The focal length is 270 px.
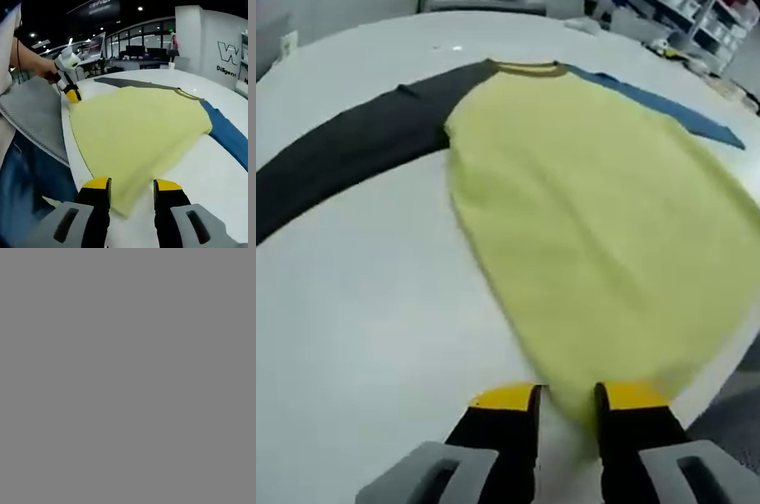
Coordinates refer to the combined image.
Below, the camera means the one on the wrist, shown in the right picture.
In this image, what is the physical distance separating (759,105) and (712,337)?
2.254 metres

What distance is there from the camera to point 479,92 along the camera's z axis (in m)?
0.262

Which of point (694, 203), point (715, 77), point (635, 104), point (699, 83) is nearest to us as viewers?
point (694, 203)

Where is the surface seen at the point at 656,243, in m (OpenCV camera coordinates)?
(0.115, -0.007, 0.185)

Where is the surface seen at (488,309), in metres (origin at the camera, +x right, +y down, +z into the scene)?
(-0.011, 0.031, 0.144)

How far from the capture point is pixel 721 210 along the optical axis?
232 millimetres

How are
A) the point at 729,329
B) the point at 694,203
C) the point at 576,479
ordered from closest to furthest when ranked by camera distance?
the point at 576,479
the point at 729,329
the point at 694,203

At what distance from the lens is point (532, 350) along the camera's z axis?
0.133 meters

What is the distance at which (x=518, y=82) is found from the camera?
29.2 centimetres

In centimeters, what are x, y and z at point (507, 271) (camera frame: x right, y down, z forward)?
(0.0, 1.1, 15.7)

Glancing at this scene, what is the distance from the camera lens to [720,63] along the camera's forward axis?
255.8 cm

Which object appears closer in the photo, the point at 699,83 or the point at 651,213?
the point at 651,213

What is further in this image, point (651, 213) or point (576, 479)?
point (651, 213)

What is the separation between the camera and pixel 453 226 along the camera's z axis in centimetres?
17.0

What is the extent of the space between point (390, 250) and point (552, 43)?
60.7 cm

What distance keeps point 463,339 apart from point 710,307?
182mm

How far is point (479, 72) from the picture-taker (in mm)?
299

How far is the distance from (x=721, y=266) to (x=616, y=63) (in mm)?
565

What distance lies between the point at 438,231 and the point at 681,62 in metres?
1.538

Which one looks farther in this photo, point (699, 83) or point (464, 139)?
point (699, 83)

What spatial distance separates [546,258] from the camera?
165mm

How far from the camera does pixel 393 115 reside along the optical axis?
22.4 centimetres

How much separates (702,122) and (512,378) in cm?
58.7
